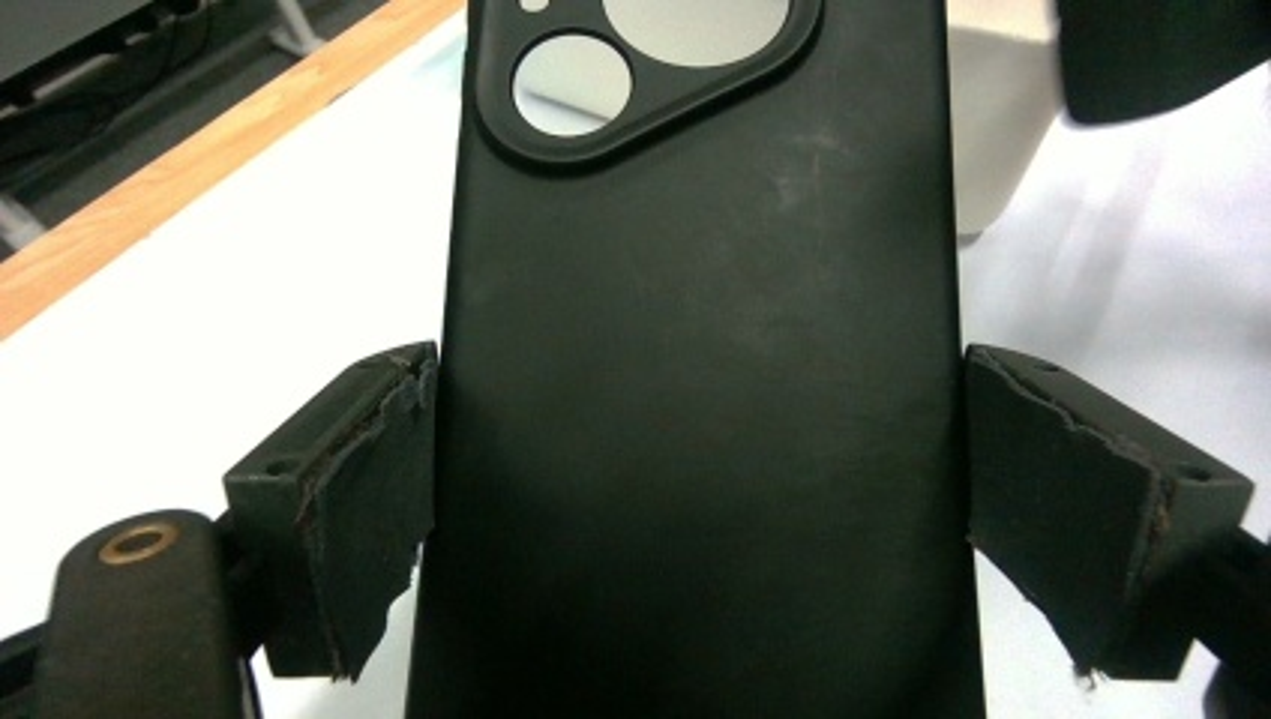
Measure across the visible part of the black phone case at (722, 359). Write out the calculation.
Real size ≈ 7.5 cm
Endpoints: (445, 359), (957, 359)
Size in the image = 957 - 445 = 512 px
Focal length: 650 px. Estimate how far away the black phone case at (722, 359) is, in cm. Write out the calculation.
Depth = focal length · real size / size in the image = 650 · 7.5 / 512 = 9.5 cm
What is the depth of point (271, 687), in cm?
20.6
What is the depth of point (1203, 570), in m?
0.063
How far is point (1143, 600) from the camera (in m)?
0.065
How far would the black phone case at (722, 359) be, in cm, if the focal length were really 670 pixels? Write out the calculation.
Depth = focal length · real size / size in the image = 670 · 7.5 / 512 = 9.8 cm
